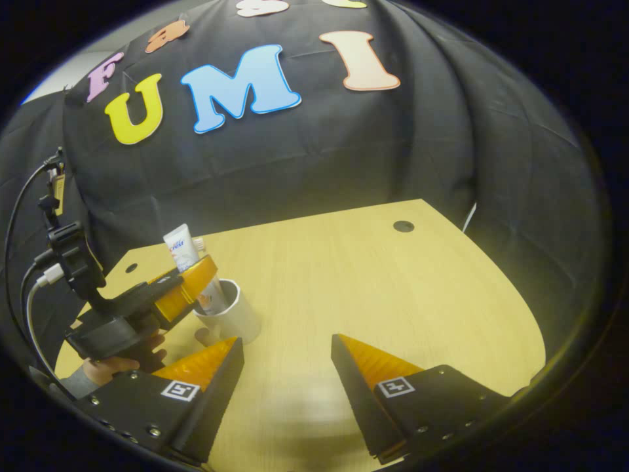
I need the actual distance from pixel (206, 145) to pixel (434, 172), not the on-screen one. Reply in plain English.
The distance is about 74.6 centimeters.

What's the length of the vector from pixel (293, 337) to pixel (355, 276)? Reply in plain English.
Just about 17.2 centimeters.

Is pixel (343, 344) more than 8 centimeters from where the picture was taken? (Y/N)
Y.

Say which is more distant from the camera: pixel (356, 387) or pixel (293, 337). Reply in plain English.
Pixel (293, 337) is further away.

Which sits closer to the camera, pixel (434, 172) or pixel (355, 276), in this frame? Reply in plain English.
That would be pixel (355, 276).

